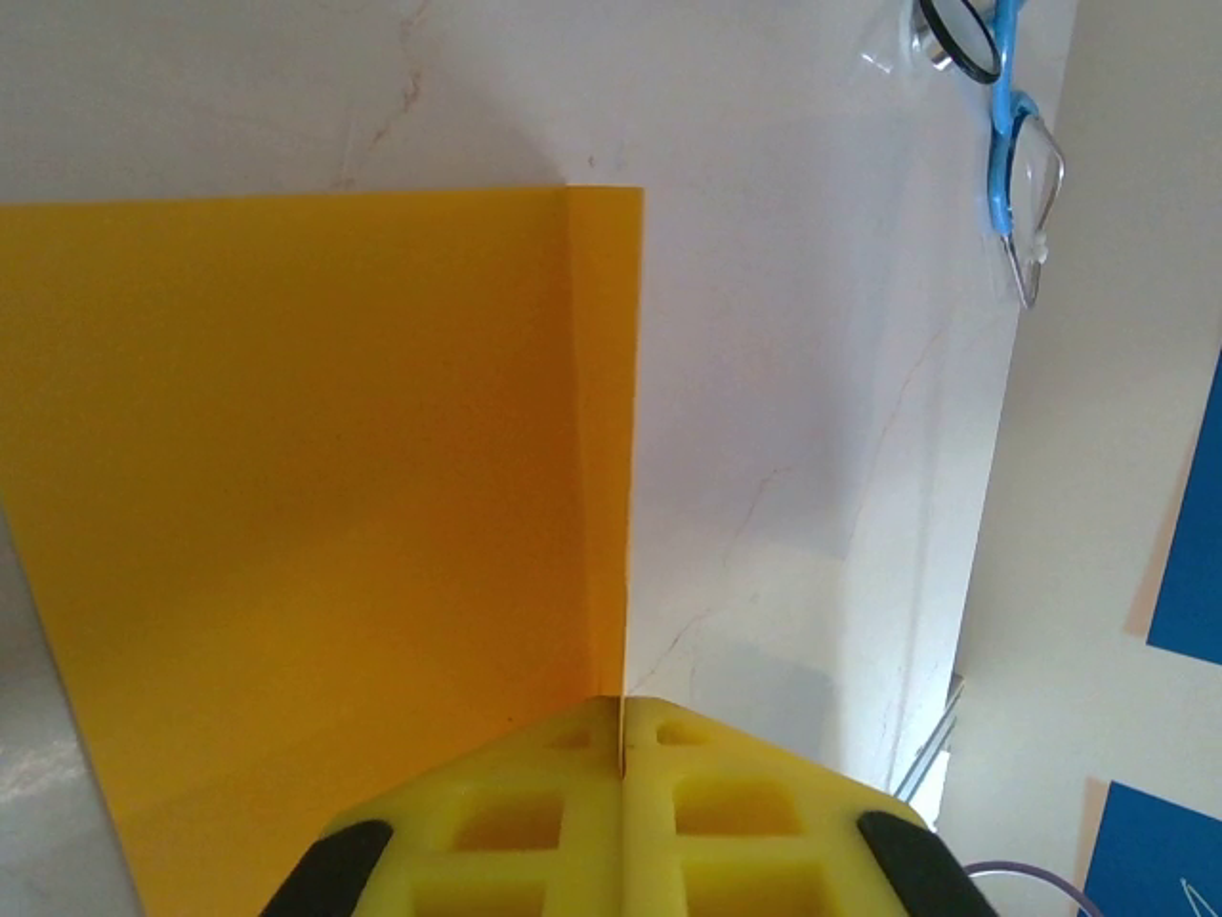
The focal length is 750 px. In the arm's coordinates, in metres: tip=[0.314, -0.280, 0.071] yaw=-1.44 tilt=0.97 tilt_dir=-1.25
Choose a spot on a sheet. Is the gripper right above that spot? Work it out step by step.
Sheet: at (308, 478)
Where the gripper would land: (373, 626)
Gap right in the image ≈ -0.007 m
Gap up in the image ≈ 0.028 m
Image right, in the arm's axes = (cos(yaw), sin(yaw)) = (cos(-1.44), sin(-1.44)) = (0.130, -0.991)
Image up, in the arm's axes = (-sin(yaw), cos(yaw)) = (0.991, 0.130)
Move = gap right · image right + gap up · image up = -0.007 · (0.130, -0.991) + 0.028 · (0.991, 0.130) = (0.027, 0.011) m
Target = tip + move = (0.314, -0.280) + (0.027, 0.011) = (0.341, -0.269) m
Length of the move = √(0.027² + 0.011²) = 0.029 m
Lined up (within 0.02 m)? 0.029 ≥ 0.02, so no
